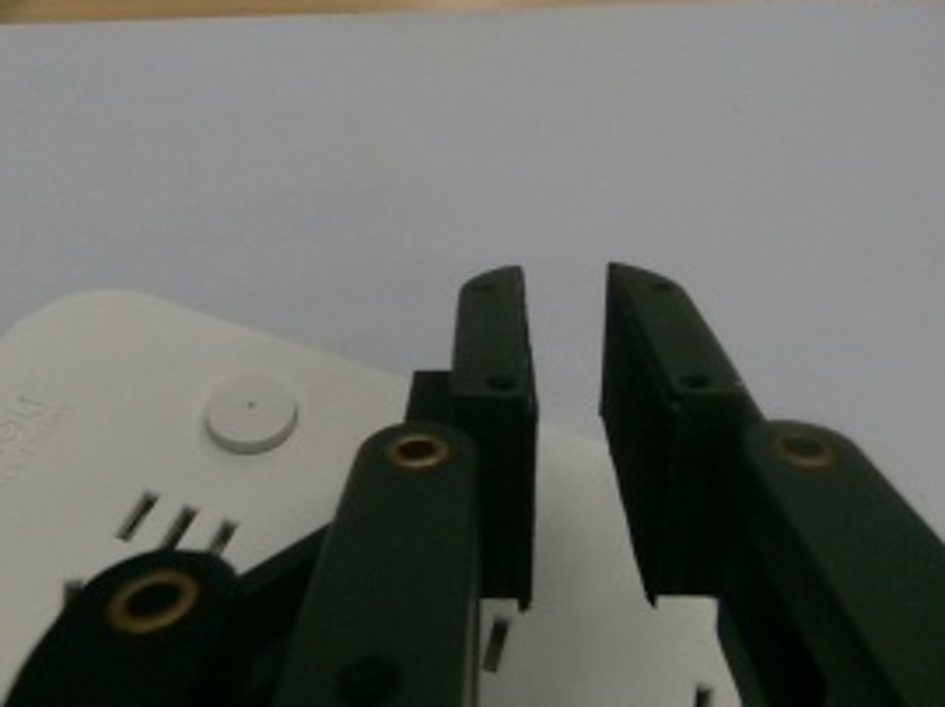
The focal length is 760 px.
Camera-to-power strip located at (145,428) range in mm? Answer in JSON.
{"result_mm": 119}
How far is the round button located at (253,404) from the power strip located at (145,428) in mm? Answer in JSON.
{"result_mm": 17}
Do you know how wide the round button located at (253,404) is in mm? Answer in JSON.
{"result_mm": 14}
